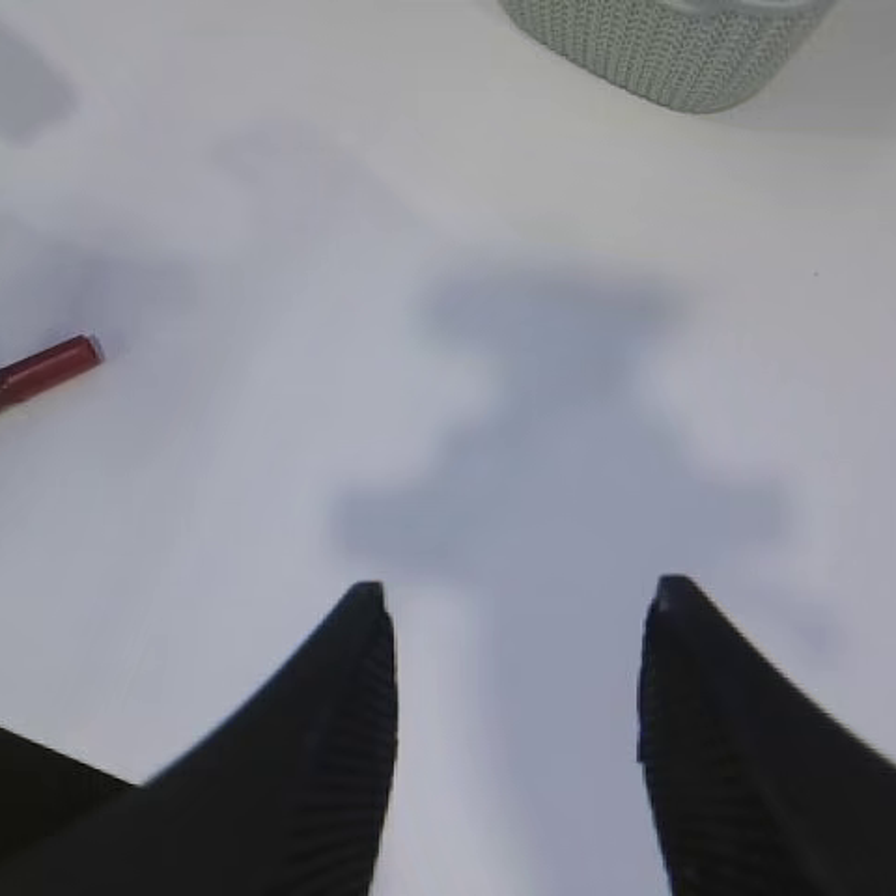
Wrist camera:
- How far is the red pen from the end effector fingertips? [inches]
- 11.3 in
